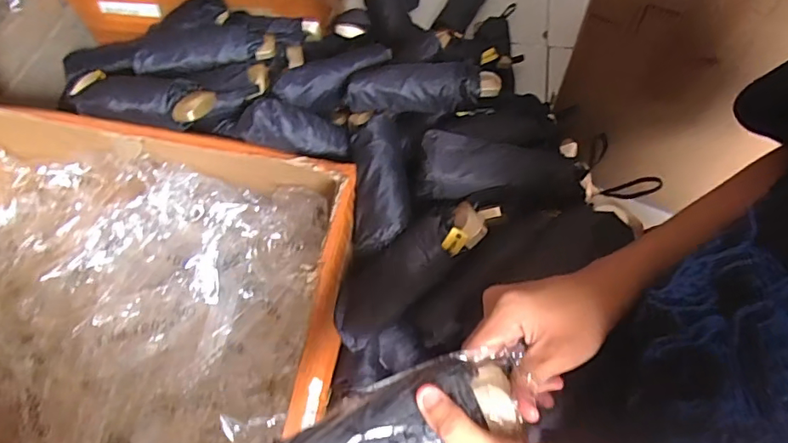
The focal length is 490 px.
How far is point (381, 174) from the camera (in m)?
0.506
